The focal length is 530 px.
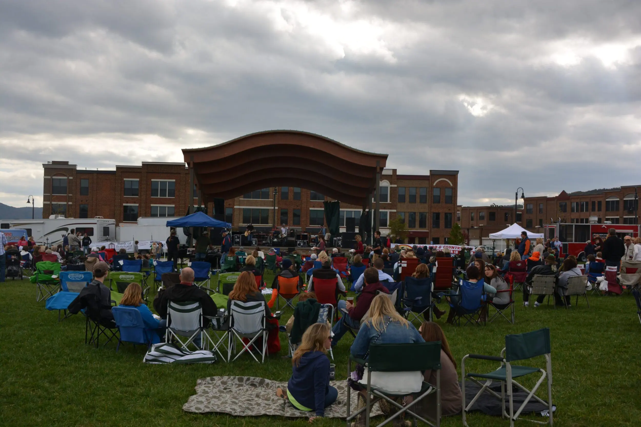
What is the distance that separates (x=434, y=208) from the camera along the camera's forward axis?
188 feet

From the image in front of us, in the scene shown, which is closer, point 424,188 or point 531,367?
point 531,367

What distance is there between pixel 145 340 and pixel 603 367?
629 cm

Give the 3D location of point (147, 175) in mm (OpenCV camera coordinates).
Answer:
(-17396, -3823, 53656)

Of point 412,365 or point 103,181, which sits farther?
point 103,181

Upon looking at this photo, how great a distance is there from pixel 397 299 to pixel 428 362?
5720 millimetres

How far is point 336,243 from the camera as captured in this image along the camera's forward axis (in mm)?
29078

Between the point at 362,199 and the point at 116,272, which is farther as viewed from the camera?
the point at 362,199

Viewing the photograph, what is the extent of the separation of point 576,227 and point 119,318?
1146 inches

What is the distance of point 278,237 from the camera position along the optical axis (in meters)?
30.8

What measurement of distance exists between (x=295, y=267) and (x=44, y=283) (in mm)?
7590

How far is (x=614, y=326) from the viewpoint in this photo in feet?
32.7

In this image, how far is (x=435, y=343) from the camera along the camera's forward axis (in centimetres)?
451

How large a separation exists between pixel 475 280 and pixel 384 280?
5.56 ft

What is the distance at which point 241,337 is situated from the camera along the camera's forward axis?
776 centimetres

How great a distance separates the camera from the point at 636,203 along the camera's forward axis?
62094mm

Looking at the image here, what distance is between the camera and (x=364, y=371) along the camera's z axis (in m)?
5.22

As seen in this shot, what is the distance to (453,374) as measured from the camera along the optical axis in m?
5.23

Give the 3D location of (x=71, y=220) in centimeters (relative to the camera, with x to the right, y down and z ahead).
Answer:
(-1744, 50, 3725)

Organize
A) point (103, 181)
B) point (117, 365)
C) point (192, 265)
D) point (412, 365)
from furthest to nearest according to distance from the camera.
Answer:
point (103, 181), point (192, 265), point (117, 365), point (412, 365)

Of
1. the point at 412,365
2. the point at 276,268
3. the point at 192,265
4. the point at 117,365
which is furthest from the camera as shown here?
the point at 276,268

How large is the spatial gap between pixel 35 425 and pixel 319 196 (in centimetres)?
5014

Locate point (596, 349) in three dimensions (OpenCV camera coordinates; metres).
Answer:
(4.20, 2.07, 8.10)
